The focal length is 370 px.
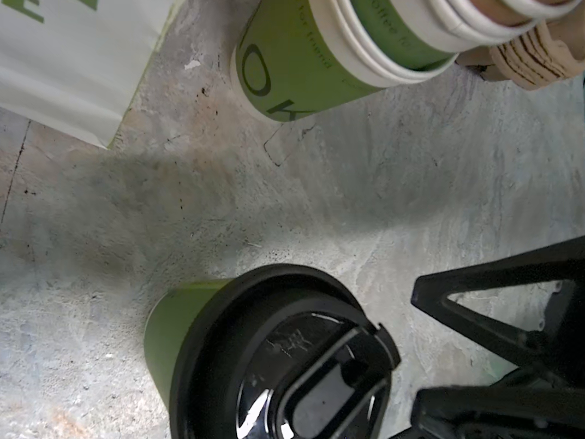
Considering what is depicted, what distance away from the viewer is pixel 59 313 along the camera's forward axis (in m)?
0.183

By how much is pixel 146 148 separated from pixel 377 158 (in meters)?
0.197

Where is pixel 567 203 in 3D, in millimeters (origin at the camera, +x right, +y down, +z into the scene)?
(328, -14, 518)

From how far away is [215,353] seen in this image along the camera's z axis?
11.7cm

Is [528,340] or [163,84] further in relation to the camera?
[163,84]

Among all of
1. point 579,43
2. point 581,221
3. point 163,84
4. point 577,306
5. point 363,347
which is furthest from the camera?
point 581,221

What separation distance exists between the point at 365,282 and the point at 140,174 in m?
0.198

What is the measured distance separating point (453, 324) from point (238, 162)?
0.156m

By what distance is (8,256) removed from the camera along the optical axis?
0.562 feet

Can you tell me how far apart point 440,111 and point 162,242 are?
0.290 m

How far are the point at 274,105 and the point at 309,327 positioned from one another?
149mm

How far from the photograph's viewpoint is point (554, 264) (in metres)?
0.176

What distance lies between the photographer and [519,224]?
0.454 m

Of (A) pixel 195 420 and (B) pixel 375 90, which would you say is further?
(B) pixel 375 90

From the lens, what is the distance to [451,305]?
0.192 meters

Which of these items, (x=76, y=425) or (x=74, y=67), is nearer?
(x=74, y=67)

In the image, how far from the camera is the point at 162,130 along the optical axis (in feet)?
0.737

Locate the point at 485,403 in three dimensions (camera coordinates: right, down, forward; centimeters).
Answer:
(5.6, 5.2, 11.6)

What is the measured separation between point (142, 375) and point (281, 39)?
0.638ft

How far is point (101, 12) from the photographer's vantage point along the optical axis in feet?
0.313

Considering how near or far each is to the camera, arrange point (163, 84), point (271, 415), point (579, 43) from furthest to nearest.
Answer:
point (579, 43)
point (163, 84)
point (271, 415)

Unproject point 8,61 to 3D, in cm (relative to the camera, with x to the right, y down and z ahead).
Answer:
(-10.4, -5.4, 12.3)

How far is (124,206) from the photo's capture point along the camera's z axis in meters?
0.208
